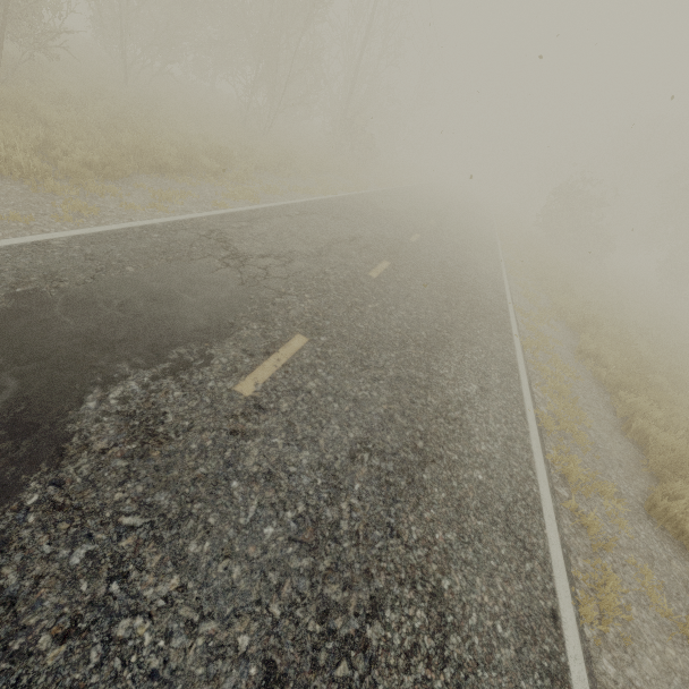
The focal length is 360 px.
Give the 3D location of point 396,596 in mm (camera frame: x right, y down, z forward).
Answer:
(386, 1882, 2716)

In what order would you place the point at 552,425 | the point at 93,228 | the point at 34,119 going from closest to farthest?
the point at 93,228
the point at 552,425
the point at 34,119

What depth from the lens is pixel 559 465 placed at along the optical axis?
5.16 m

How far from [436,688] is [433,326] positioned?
215 inches

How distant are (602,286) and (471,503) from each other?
865 inches

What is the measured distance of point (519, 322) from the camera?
1016 cm

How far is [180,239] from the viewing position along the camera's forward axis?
6167 millimetres

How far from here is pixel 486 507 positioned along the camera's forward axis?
12.6 ft

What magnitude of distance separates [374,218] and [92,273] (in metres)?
10.2

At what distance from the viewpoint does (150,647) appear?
1.99 meters

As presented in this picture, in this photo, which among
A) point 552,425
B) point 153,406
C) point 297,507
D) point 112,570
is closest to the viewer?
point 112,570

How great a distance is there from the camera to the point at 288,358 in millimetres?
4482

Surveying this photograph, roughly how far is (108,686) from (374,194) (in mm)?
18603

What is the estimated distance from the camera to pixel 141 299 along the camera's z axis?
440cm

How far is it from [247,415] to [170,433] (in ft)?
2.31

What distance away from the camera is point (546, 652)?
2.87 metres

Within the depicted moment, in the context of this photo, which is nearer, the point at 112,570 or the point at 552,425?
the point at 112,570

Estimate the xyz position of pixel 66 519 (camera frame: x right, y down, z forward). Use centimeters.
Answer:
(-176, 110, 231)

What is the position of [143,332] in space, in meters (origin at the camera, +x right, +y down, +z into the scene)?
(-2.17, -0.13, 3.94)

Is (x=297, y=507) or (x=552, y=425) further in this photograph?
(x=552, y=425)

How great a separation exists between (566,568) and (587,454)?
111 inches

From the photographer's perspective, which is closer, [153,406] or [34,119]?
[153,406]
